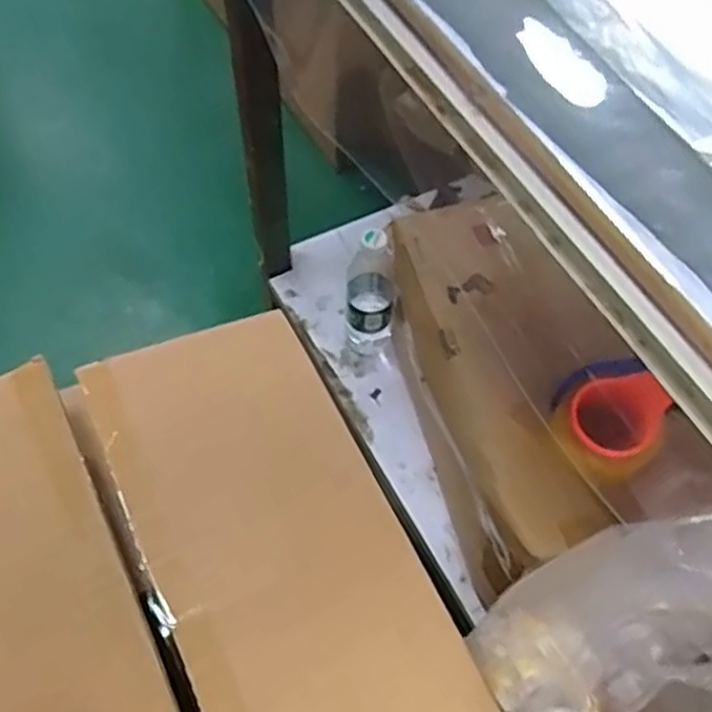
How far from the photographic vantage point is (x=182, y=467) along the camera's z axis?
57.7 cm

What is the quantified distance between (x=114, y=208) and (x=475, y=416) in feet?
4.626

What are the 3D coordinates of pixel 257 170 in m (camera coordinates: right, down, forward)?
(-0.125, -0.236, 0.960)

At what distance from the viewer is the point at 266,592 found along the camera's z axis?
0.528 meters

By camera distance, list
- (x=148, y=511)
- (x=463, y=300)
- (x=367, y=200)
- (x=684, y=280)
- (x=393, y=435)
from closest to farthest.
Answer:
(x=684, y=280) < (x=148, y=511) < (x=463, y=300) < (x=393, y=435) < (x=367, y=200)

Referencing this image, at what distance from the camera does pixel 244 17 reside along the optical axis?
783 millimetres

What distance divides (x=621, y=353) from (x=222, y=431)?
1.373ft

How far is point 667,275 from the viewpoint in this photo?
34.5 centimetres

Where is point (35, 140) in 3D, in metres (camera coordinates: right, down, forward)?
(-0.802, -0.540, 1.883)

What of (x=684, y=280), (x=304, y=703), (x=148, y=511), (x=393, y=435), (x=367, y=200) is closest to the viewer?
(x=684, y=280)

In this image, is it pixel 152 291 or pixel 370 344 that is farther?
pixel 152 291

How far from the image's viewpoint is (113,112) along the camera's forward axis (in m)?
1.899

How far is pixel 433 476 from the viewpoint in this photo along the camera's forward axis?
988 mm

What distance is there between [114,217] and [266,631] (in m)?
1.620

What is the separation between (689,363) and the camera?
34.0 cm

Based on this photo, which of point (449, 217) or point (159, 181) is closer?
point (449, 217)

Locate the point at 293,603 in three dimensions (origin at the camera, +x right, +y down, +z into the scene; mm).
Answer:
(-44, 172, 525)

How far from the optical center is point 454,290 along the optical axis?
0.850 meters

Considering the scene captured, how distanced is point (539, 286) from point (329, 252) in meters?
0.373

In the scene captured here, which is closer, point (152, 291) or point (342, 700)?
point (342, 700)

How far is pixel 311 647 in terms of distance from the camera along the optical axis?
1.679 feet

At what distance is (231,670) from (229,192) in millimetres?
1466

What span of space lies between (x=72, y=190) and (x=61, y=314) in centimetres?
74.4
